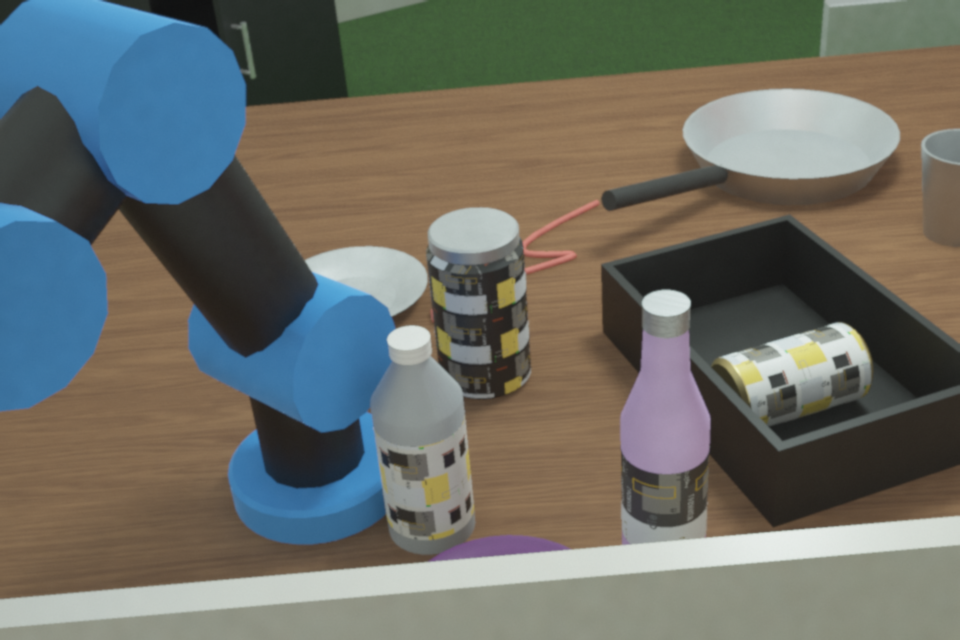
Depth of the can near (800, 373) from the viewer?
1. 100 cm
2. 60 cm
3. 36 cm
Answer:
1. 100 cm
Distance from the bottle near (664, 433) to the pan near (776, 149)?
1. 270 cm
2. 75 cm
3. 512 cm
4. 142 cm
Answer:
2. 75 cm
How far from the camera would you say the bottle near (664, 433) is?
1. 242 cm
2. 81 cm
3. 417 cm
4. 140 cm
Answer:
2. 81 cm
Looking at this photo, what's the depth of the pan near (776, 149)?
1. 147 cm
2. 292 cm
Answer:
1. 147 cm
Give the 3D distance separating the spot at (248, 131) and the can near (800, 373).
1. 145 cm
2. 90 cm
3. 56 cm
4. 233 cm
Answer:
2. 90 cm
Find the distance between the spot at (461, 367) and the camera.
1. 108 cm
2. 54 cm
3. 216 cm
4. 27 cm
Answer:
1. 108 cm
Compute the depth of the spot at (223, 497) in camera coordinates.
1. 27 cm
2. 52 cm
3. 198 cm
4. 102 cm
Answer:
4. 102 cm
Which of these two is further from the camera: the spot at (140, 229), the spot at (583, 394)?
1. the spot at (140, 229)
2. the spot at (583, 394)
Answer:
2. the spot at (583, 394)
